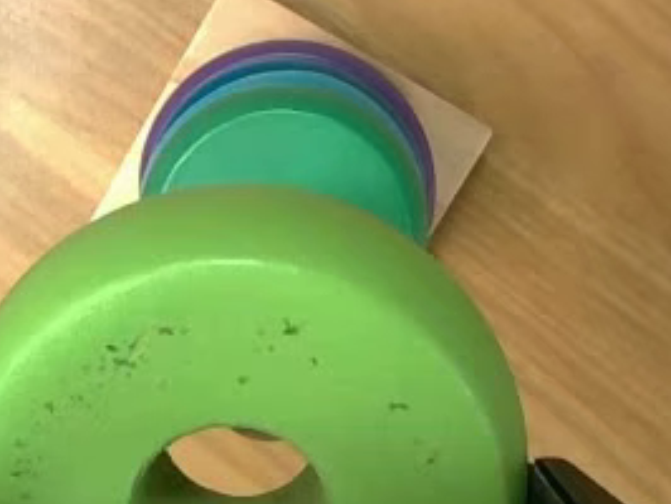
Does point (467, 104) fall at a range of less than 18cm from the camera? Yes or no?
no
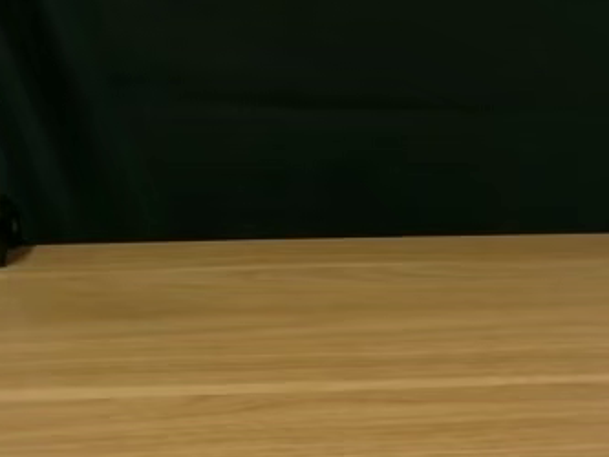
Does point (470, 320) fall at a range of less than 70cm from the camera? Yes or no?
yes
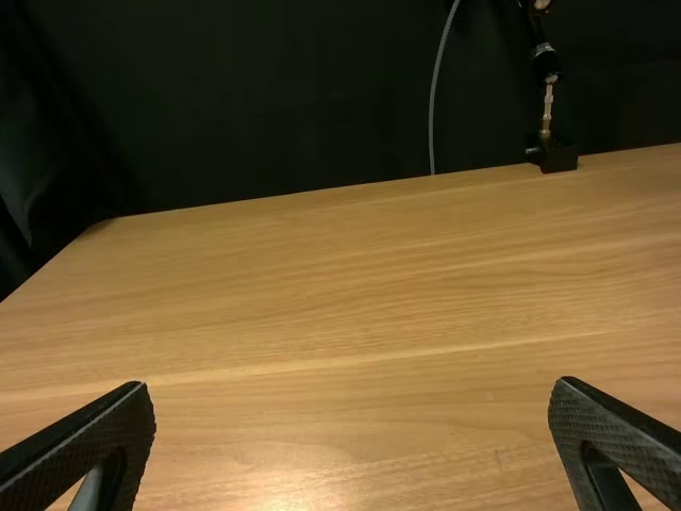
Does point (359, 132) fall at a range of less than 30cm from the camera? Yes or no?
no
